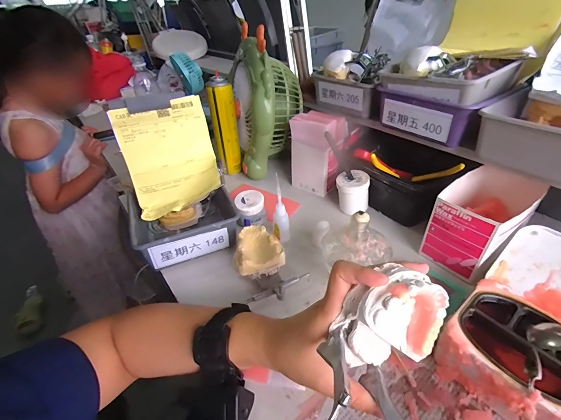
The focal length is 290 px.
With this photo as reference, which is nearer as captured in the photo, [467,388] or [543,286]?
[467,388]

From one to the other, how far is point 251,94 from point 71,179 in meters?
0.603

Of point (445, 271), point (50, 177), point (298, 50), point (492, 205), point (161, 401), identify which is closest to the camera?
point (445, 271)

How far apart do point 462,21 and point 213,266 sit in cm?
58.8

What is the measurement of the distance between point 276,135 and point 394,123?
23.7cm

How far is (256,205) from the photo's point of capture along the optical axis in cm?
48.6

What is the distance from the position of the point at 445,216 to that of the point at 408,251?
84 mm

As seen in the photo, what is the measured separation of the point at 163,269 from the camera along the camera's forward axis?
1.429ft

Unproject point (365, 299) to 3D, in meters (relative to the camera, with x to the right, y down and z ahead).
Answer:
(0.064, 0.068, 0.218)

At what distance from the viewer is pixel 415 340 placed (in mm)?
223

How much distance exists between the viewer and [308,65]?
0.693 metres

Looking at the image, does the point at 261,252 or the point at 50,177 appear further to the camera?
the point at 50,177

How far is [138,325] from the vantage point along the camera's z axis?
322 millimetres

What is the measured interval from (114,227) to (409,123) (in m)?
0.877

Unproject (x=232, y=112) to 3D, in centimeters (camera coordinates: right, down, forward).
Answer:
(-10.1, -20.7, 60.7)

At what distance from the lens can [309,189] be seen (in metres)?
0.597

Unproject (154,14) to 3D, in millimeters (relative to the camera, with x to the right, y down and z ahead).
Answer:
(-786, -1224, 1789)

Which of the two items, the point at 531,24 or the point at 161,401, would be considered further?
the point at 161,401

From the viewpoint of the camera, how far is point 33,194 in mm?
785

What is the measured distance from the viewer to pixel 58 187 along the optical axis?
801 millimetres

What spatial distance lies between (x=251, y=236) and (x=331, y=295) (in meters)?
0.206

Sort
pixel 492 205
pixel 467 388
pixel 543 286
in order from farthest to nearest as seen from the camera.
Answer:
pixel 492 205 → pixel 543 286 → pixel 467 388

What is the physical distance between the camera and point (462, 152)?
0.427 m
